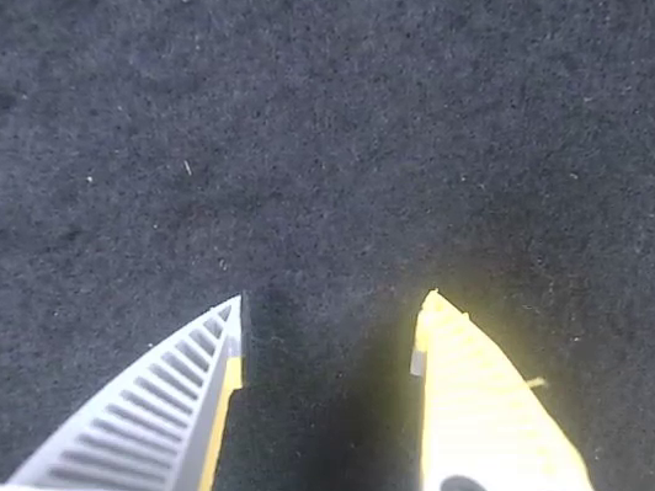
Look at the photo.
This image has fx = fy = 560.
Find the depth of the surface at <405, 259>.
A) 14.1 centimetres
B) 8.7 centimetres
A) 14.1 centimetres
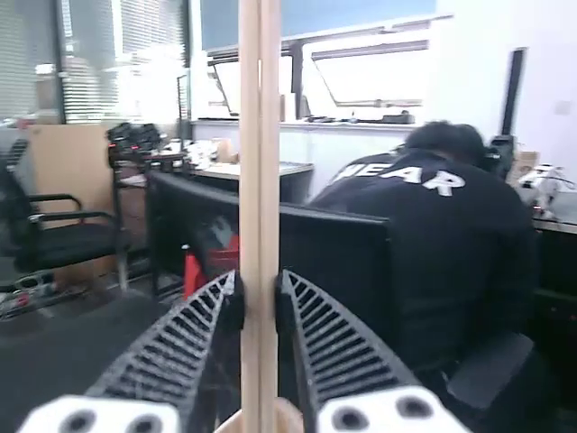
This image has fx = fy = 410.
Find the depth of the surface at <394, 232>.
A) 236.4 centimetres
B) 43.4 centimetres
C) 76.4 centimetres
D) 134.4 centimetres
B) 43.4 centimetres
